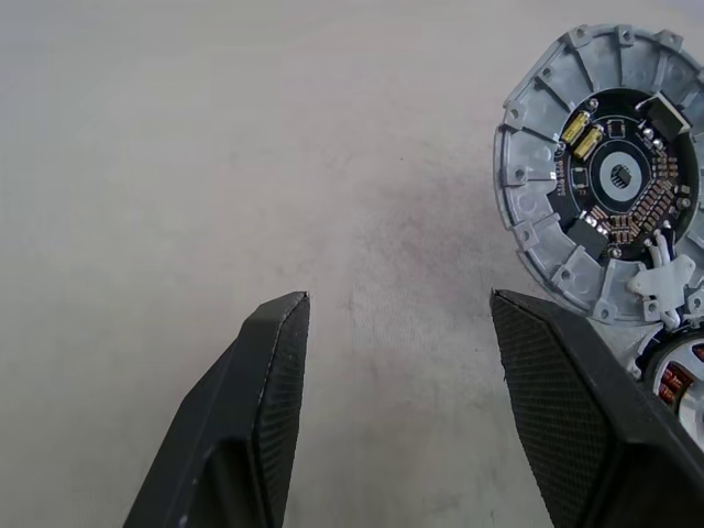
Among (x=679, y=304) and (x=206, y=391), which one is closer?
(x=206, y=391)

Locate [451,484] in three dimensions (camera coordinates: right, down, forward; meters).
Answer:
(0.029, 0.064, 0.126)

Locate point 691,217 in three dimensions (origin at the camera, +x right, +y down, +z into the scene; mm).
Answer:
(107, -15, 134)

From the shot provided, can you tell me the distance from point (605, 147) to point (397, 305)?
0.086m

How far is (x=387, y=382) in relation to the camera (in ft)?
0.468

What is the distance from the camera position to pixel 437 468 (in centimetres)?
12.8

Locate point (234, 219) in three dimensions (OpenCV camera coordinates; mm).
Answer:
(-47, -19, 177)

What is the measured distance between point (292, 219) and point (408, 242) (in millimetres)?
50

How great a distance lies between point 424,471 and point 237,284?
88 millimetres

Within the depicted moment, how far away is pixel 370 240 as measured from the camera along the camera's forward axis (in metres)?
0.182

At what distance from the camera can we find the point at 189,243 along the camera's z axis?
164 millimetres

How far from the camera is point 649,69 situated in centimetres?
13.4

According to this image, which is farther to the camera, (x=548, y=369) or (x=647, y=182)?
(x=647, y=182)

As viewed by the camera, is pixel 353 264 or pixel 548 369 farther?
pixel 353 264

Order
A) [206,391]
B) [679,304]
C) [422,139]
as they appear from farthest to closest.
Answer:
1. [422,139]
2. [679,304]
3. [206,391]

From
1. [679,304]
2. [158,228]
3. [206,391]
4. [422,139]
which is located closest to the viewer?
[206,391]

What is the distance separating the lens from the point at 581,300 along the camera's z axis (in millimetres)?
123

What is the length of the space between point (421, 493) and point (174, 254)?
4.55 inches

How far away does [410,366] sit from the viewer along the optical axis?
148 mm

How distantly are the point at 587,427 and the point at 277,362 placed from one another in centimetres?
4.8

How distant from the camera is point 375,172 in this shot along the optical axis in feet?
0.673

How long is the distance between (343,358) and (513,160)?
81 mm

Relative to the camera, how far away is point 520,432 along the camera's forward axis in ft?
0.304
